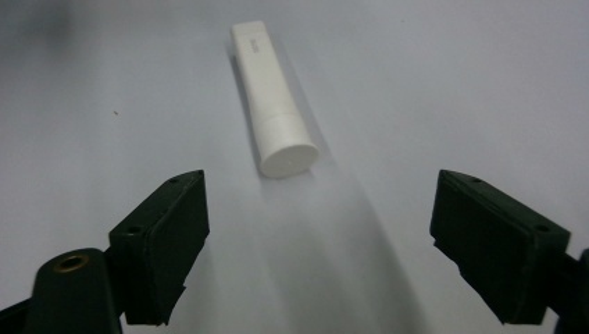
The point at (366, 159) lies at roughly 15.3 centimetres from the camera.
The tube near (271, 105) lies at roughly 14.0 centimetres from the camera.
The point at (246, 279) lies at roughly 12.4 centimetres from the camera.
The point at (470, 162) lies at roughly 15.4 centimetres from the camera.
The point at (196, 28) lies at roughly 19.3 centimetres from the camera.
